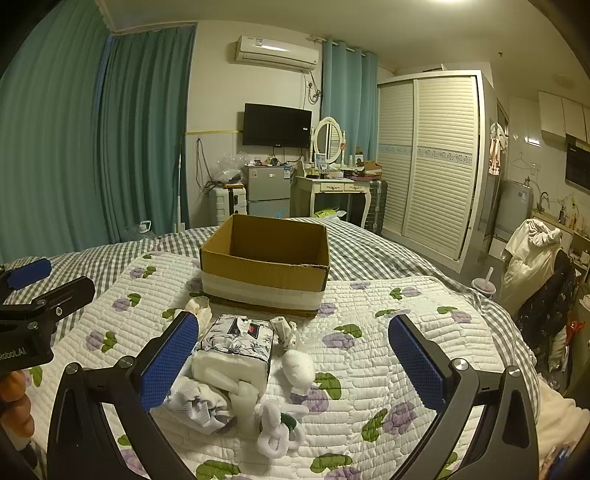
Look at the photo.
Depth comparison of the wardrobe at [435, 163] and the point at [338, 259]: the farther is the wardrobe at [435, 163].
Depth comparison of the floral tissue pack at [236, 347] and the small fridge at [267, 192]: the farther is the small fridge.
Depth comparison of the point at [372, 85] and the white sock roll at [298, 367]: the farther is the point at [372, 85].
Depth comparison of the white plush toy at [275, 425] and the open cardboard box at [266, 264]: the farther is the open cardboard box.
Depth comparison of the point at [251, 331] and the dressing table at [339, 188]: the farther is the dressing table at [339, 188].
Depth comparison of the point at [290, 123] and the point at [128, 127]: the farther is the point at [290, 123].
